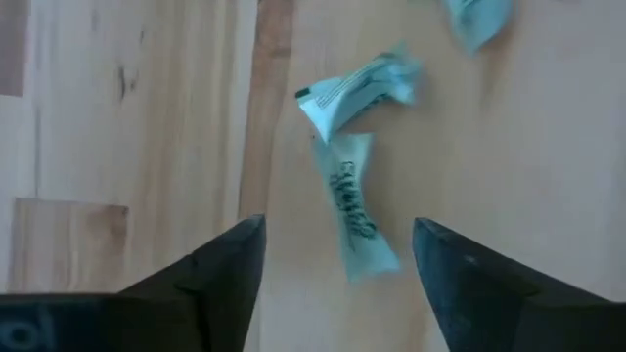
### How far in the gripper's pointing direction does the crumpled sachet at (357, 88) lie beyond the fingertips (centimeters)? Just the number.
3.1

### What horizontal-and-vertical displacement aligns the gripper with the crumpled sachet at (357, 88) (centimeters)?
right 0.6 and up 4.6

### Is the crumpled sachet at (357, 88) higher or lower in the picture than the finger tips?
higher

